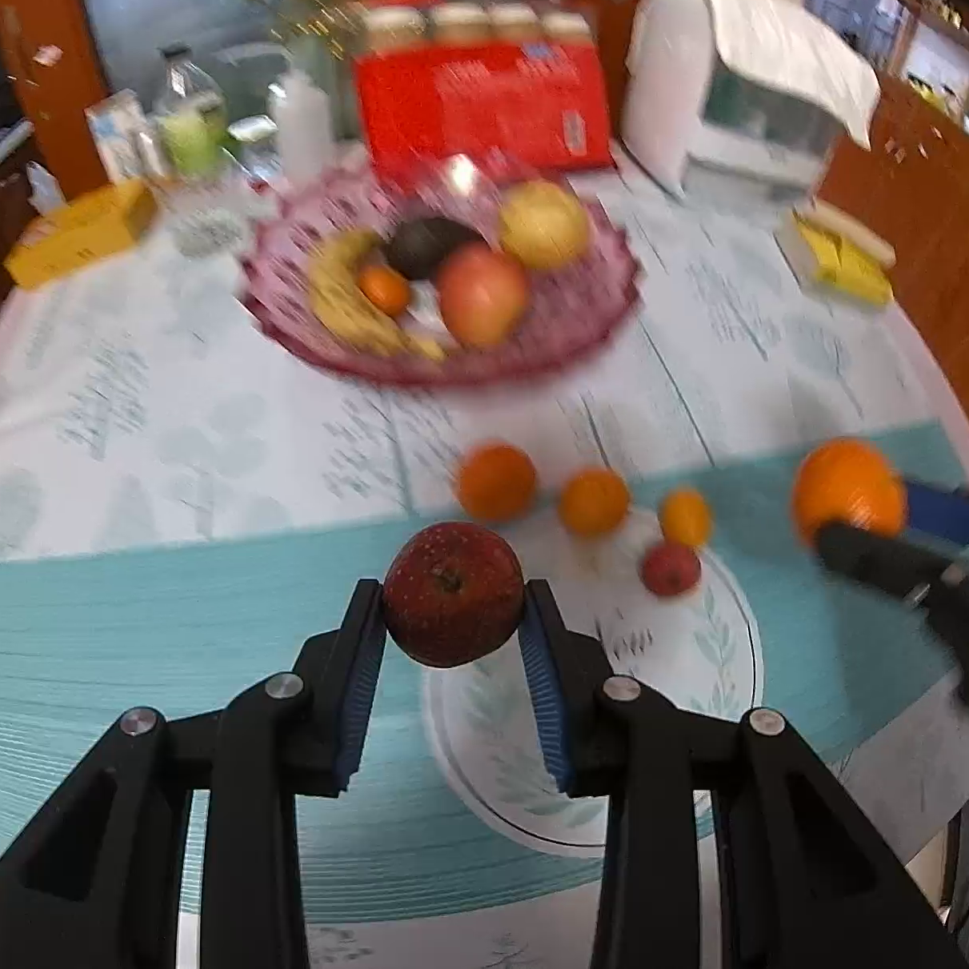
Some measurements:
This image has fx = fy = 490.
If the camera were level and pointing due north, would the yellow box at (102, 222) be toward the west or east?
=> west
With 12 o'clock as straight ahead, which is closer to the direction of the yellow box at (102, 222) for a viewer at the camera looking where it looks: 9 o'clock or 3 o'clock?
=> 9 o'clock
